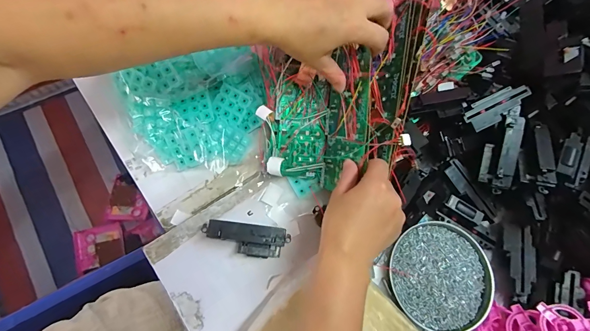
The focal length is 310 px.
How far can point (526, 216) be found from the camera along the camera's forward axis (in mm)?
431

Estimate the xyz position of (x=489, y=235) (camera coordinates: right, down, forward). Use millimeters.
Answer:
(267, 97, 434)

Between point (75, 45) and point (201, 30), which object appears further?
point (201, 30)

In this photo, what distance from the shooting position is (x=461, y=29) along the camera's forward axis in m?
0.443

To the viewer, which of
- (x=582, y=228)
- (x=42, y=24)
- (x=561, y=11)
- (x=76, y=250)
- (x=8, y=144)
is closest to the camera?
(x=42, y=24)

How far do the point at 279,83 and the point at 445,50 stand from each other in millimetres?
244

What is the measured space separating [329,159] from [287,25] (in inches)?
7.32

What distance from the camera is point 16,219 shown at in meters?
1.012

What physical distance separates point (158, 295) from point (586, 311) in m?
0.548

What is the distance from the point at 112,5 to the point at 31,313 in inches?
24.83

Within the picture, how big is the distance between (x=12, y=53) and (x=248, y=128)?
264mm

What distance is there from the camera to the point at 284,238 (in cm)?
40.0

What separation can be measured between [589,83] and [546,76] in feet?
0.150

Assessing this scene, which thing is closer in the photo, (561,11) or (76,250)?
(561,11)

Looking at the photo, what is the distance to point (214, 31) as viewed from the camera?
27.3 centimetres

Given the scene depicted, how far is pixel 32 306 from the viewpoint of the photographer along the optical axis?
1.911ft

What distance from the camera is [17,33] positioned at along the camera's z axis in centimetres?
20.9

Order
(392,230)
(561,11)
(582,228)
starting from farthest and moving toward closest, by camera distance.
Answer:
(561,11)
(582,228)
(392,230)

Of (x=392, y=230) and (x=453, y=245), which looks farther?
(x=453, y=245)

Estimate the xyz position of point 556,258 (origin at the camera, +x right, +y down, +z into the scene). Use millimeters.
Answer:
(336, 120, 405)

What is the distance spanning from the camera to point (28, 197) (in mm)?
1036

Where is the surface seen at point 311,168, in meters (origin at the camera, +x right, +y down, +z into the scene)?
(0.023, 0.004, 0.429)

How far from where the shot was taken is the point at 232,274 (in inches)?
15.86
